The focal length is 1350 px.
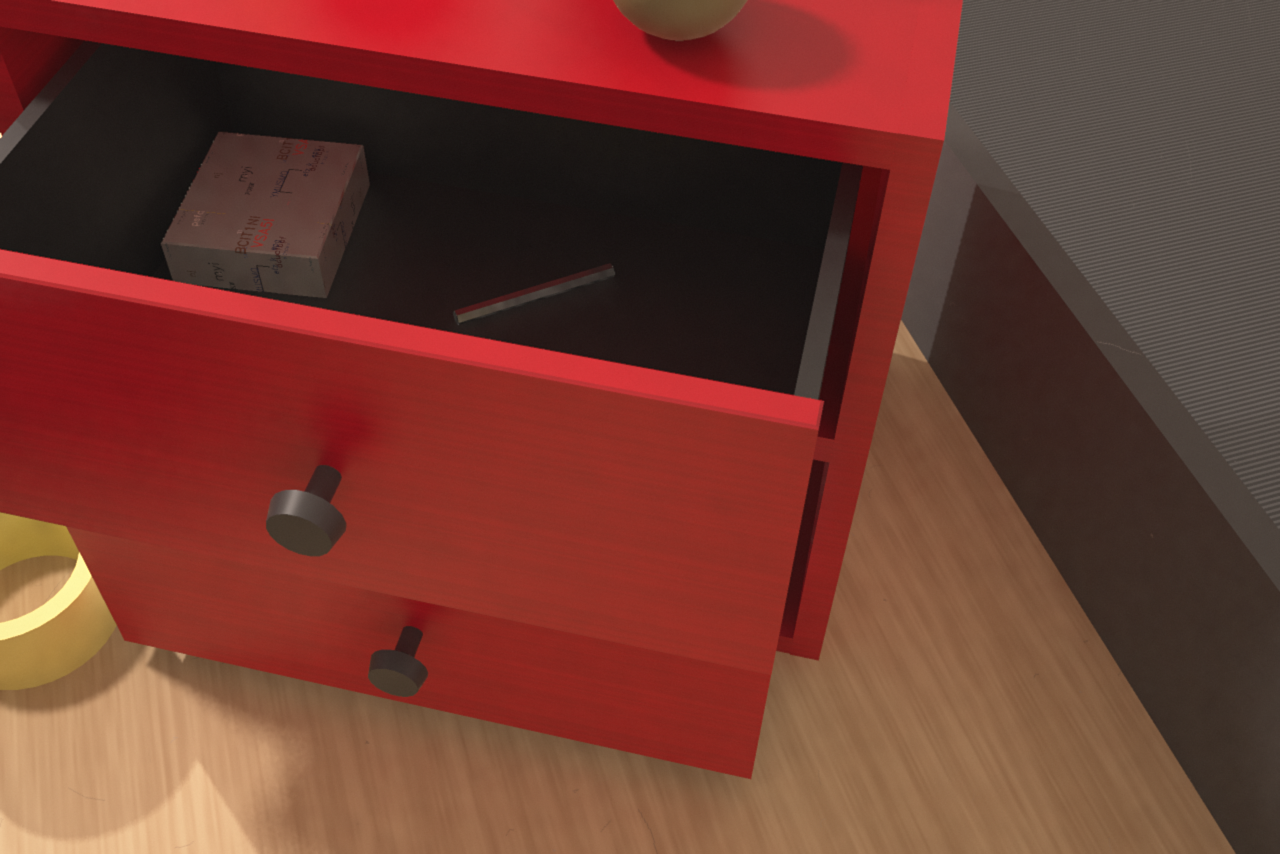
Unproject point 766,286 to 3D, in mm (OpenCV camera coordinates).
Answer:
(61, -68, 657)

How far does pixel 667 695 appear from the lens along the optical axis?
0.628 meters

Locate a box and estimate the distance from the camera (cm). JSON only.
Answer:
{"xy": [268, 215], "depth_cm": 64.2}

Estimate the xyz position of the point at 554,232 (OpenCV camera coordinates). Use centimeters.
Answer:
(-4.3, -9.8, 67.9)

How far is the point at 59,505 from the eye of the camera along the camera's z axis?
0.546 meters

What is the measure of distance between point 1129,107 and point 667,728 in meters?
2.212

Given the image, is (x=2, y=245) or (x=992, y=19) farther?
(x=992, y=19)

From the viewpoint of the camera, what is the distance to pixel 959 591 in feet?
2.520

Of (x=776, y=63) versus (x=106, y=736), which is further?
(x=106, y=736)

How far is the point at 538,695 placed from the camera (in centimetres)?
65.6

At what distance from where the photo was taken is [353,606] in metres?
0.632

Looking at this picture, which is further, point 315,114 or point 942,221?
point 942,221

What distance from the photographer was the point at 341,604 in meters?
0.633

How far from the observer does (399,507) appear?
1.610 feet

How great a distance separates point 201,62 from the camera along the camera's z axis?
2.166ft

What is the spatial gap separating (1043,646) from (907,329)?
24.7 centimetres

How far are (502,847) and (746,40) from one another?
0.400 m

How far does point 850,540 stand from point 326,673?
1.003 feet
